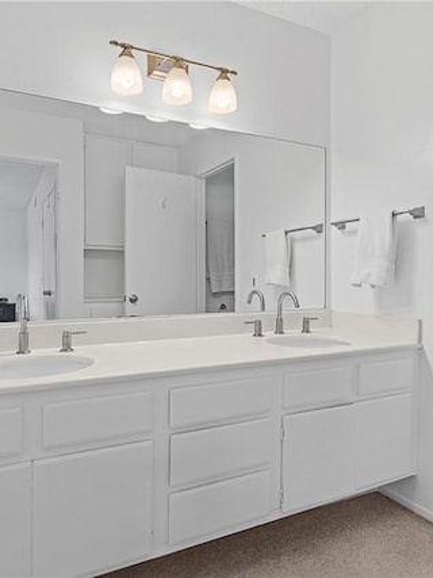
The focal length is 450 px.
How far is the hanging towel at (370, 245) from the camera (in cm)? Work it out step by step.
Opposite edges: (380, 212), (370, 288)
Actual size ≈ 34.4 cm
Size in the image = √((380 - 370)² + (288 - 212)²) = 77 px
Depth = focal length · actual size / size in the image = 450 · 34.4 / 77 = 201.0 cm
